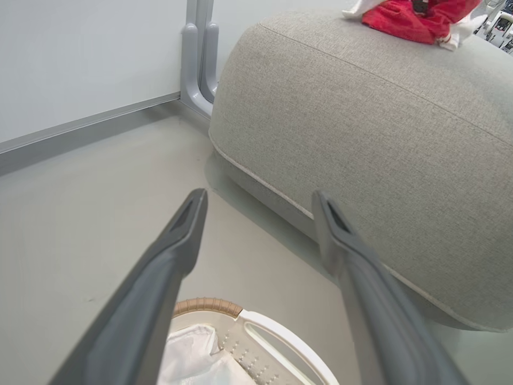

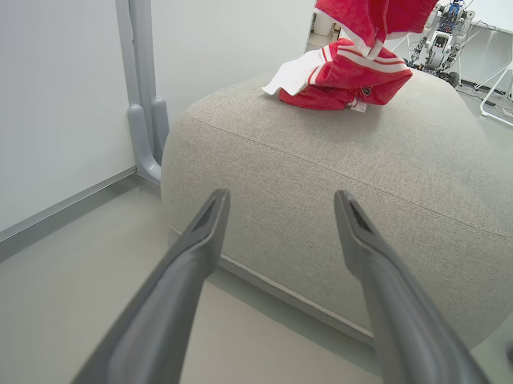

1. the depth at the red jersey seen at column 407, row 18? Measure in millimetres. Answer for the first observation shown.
327
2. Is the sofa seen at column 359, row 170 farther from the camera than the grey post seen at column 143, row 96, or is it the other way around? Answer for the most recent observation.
grey post
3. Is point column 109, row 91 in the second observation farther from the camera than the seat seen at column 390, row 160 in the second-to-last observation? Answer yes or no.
yes
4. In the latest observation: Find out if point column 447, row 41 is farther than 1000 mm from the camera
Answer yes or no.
yes
